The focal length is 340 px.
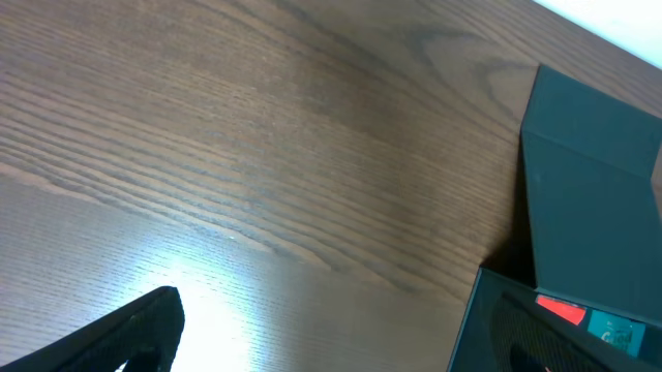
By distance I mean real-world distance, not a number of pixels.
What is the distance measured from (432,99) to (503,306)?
302 mm

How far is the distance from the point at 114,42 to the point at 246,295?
10.15 inches

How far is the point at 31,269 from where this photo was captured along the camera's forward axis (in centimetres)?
28.7

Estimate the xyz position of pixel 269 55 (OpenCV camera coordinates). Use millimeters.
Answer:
(-61, -126, 319)

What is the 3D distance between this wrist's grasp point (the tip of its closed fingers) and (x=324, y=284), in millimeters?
255

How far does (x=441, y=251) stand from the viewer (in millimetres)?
367

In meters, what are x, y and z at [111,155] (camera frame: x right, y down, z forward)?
(-0.197, -0.028, 0.295)

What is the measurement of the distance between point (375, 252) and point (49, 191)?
0.997ft

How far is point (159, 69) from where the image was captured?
30.0 cm

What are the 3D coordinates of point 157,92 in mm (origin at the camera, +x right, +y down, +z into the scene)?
(-159, -85, 301)

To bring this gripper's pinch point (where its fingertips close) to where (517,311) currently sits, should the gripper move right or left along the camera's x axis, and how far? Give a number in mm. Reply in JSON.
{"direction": "right", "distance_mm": 46}

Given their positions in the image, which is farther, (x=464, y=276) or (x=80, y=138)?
(x=464, y=276)

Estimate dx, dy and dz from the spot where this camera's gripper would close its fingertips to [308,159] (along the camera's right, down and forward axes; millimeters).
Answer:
(-24, -61, 237)

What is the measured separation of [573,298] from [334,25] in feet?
1.119

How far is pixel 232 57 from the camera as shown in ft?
1.025

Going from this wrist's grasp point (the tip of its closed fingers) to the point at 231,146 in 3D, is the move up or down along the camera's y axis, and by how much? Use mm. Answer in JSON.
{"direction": "up", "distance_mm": 72}

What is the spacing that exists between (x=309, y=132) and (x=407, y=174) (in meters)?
0.111

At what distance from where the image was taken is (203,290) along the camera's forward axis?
0.317m

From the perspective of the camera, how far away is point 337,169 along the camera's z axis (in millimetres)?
339

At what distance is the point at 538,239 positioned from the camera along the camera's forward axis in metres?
0.321

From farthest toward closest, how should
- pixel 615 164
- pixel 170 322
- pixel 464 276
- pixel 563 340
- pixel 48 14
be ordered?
pixel 615 164
pixel 464 276
pixel 48 14
pixel 170 322
pixel 563 340

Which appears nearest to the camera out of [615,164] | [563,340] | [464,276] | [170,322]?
[563,340]

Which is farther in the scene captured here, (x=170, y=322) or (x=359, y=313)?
(x=359, y=313)

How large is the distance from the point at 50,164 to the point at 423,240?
1.173 ft

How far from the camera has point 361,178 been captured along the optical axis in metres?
0.344

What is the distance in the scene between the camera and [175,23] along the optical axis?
301mm
